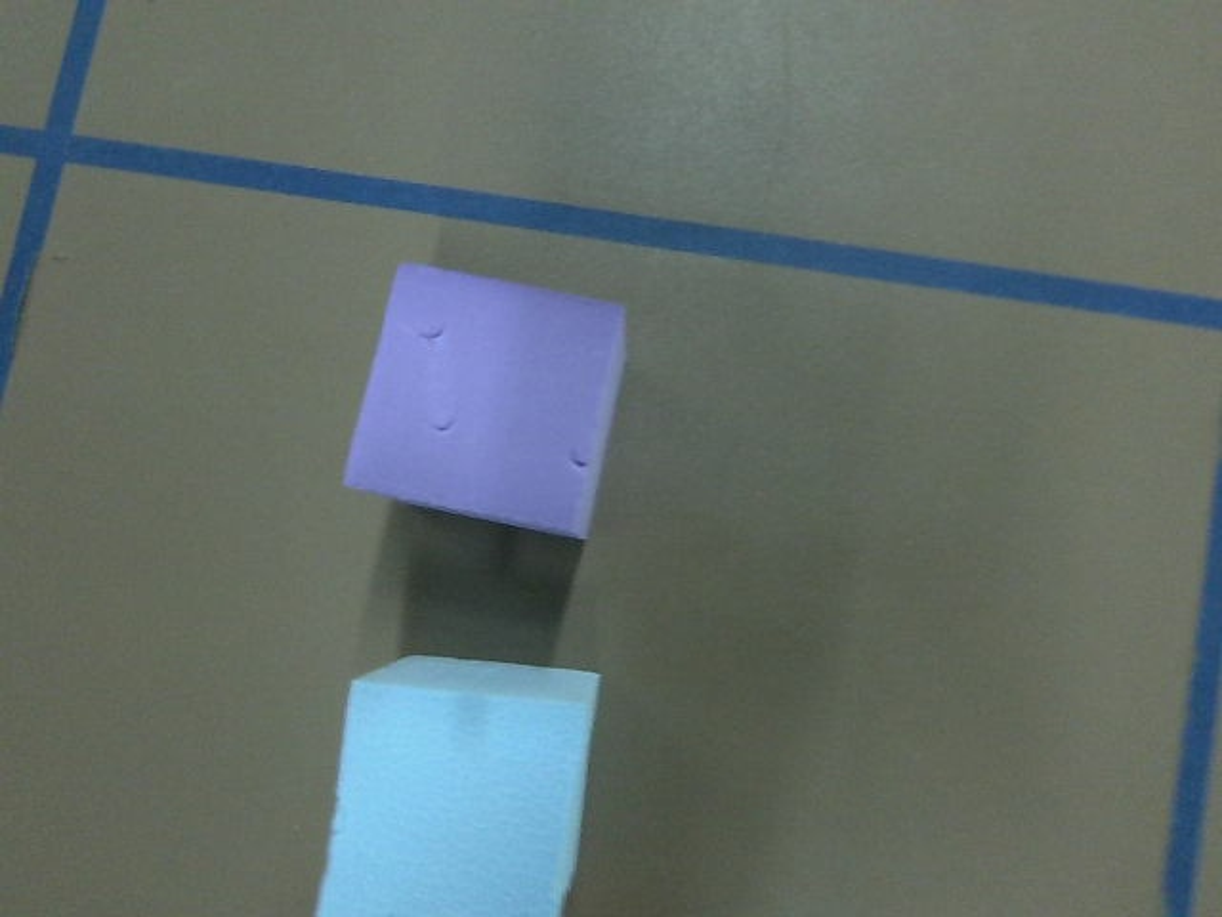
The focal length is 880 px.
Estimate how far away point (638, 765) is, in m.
0.343
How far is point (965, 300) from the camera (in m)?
0.352
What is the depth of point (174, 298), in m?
0.354
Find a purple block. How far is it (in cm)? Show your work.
Pixel: (493, 381)
Endpoints: (371, 374), (609, 423)
Apparent size = sqrt((609 - 371)^2 + (423 - 374)^2) = 243 px
Physical size: about 7.6 cm
Depth = focal length * physical size / apparent size = 880 * 7.6 / 243 = 27.5 cm
